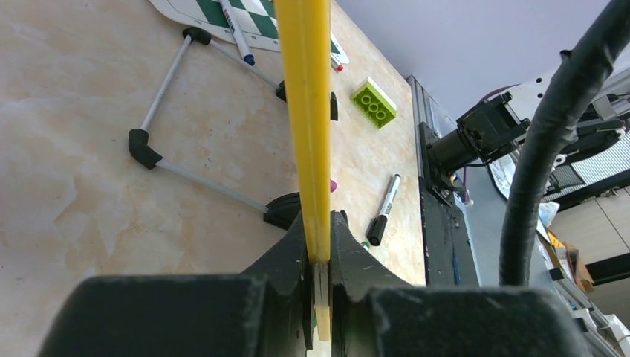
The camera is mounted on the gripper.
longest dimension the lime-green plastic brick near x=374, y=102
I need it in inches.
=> Approx. 2.6 inches.
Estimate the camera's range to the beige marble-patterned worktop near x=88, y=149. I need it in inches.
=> Approx. 7.0 inches.
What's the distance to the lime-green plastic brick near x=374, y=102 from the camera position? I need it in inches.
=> Approx. 18.4 inches.
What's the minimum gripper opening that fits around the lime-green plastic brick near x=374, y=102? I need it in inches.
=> Approx. 1.6 inches.
